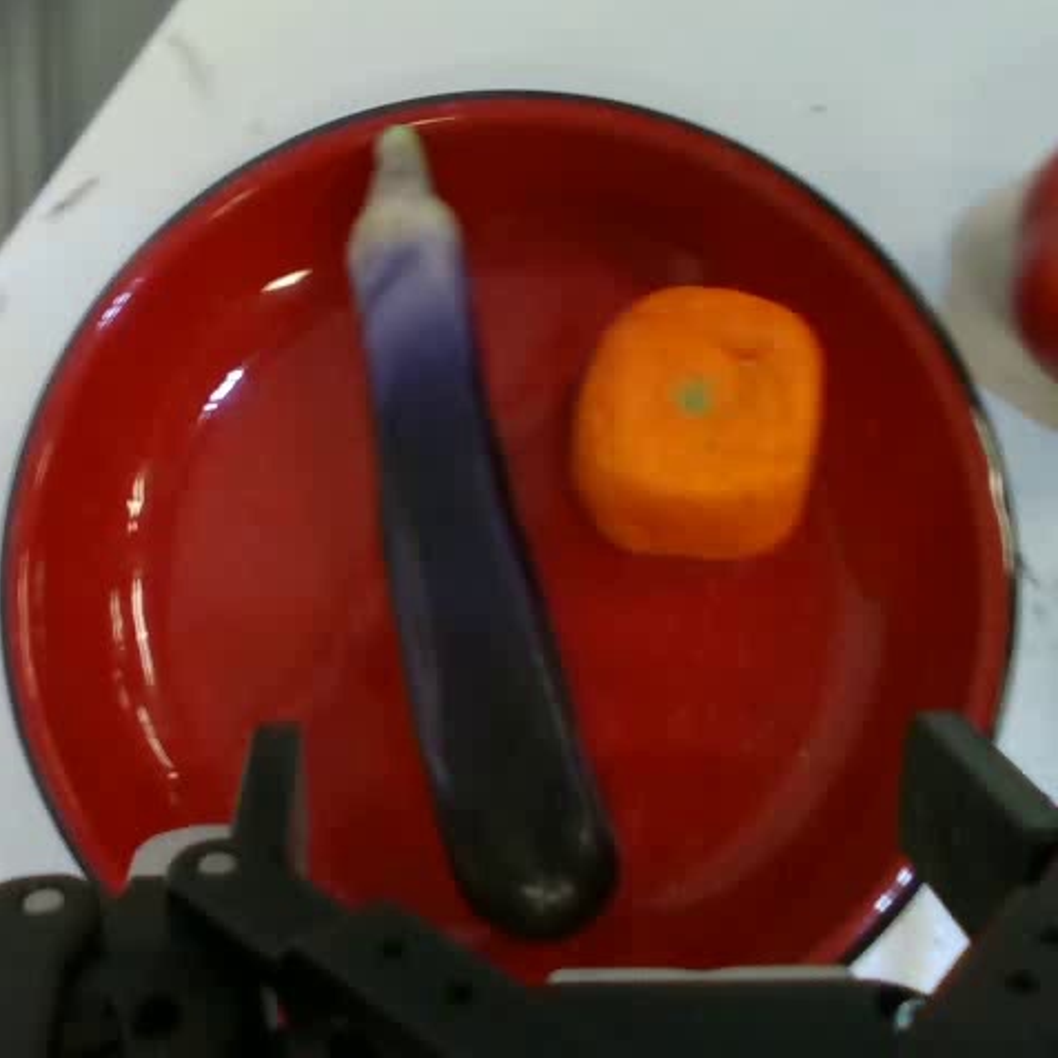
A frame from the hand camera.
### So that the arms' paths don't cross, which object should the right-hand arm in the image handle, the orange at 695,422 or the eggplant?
the orange

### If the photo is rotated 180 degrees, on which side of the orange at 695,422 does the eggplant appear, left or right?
right

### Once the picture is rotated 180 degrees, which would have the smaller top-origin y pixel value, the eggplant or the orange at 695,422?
the eggplant

